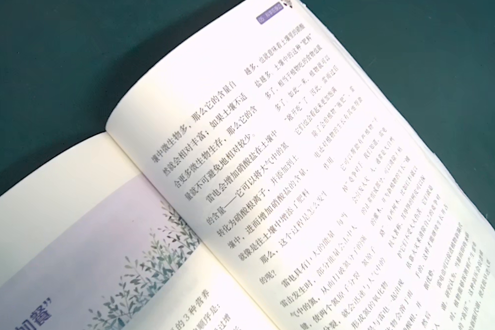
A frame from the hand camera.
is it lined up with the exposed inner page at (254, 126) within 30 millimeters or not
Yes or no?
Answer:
Yes.
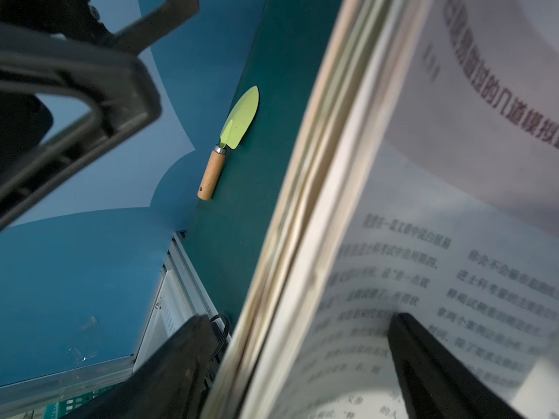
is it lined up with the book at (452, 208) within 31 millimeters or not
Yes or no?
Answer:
No.
